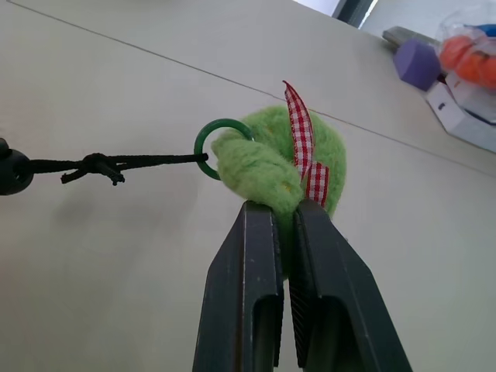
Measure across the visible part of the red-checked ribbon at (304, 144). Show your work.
Actual span ≈ 4.5 cm
Edge pixels: (286, 90), (324, 203)
Apparent span = √((324 − 286)² + (203 − 90)²) = 119 px
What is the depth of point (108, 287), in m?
0.127
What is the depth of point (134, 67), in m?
0.255
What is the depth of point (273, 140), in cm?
11.2
